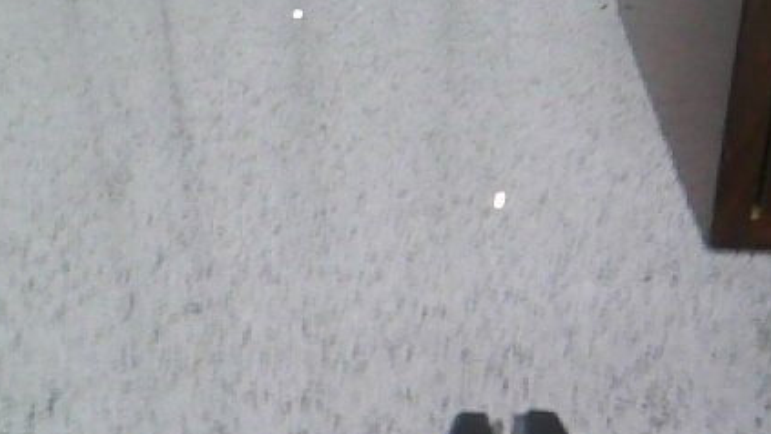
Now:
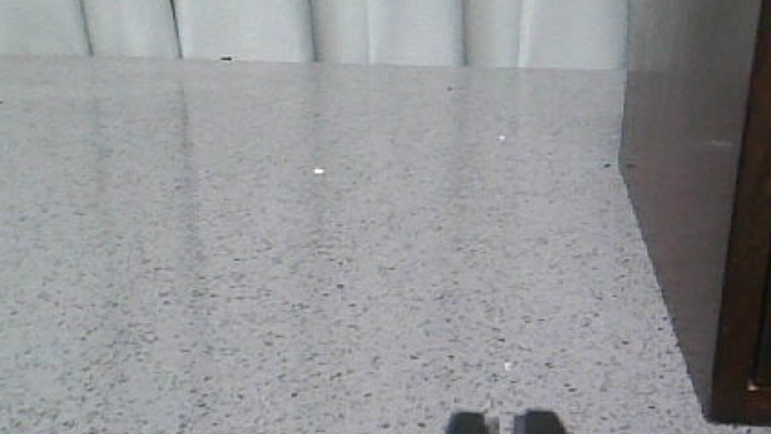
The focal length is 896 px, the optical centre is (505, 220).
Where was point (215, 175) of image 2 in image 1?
[189, 20]
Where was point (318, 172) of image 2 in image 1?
[297, 15]
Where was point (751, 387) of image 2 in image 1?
[754, 216]
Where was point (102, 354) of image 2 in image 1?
[74, 194]
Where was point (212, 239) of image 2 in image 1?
[186, 82]
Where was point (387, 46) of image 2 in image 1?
out of view
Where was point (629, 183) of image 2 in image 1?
[627, 22]
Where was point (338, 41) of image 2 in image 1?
out of view
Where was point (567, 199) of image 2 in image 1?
[562, 40]
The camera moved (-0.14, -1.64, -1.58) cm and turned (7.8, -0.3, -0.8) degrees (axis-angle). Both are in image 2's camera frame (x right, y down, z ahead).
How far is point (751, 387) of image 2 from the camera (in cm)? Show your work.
Same point in image 1: (754, 216)
Lens distortion: small
Corrected for the turn = (754, 216) rotated by (-7.8, 0.3, 0.8) degrees = (761, 342)
Shift in y = 342 - 387 = -45 px
Pixels from centre = 342 - 220 = 122 px
Depth = (focal length * move down - pixels from centre * move ahead) / shift = (896 * (-1.64) - 122 * (-1.58)) / (-45) = (-1469.44 - (-192.76)) / (-45) = -1276.68 / (-45) = 28.4 cm
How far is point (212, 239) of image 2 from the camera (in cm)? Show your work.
Same point in image 1: (186, 82)
Lens distortion: small
Corrected for the turn = (186, 82) rotated by (-7.8, 0.3, 0.8) degrees = (196, 201)
Shift in y = 201 - 239 = -38 px
Pixels from centre = 201 - 220 = -19 px
Depth = (focal length * move down - pixels from centre * move ahead) / shift = (896 * (-1.64) - (-19) * (-1.58)) / (-38) = (-1469.44 - 30.02) / (-38) = -1499.46 / (-38) = 39.5 cm
